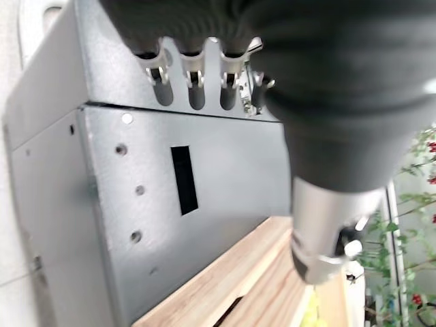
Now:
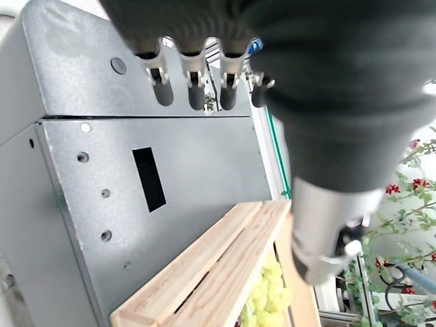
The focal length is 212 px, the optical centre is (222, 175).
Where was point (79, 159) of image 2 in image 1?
[117, 150]
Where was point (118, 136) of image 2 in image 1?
[157, 131]
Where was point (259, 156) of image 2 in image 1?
hidden
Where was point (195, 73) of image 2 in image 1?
on the gripper
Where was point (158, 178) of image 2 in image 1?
[193, 179]
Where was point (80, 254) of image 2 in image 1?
[107, 254]
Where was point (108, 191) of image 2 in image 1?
[143, 189]
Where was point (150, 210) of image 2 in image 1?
[183, 213]
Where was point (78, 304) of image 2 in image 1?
[98, 308]
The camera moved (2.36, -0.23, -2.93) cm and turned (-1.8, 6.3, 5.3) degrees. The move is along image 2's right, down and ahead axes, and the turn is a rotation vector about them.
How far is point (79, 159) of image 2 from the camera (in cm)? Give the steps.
Same point in image 1: (117, 150)
Lens distortion: small
With the camera's turn undone = (117, 150) rotated by (1.8, -6.3, -5.3) degrees = (83, 153)
Shift in y = 153 − 159 = -6 px, too small to triangulate
Depth ≈ 22.7 cm
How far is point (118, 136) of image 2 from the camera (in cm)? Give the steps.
Same point in image 1: (157, 131)
Lens distortion: small
With the camera's turn undone = (157, 131) rotated by (1.8, -6.3, -5.3) degrees = (126, 130)
Shift in x = 126 − 118 = 8 px, too small to triangulate
Depth ≈ 26.7 cm
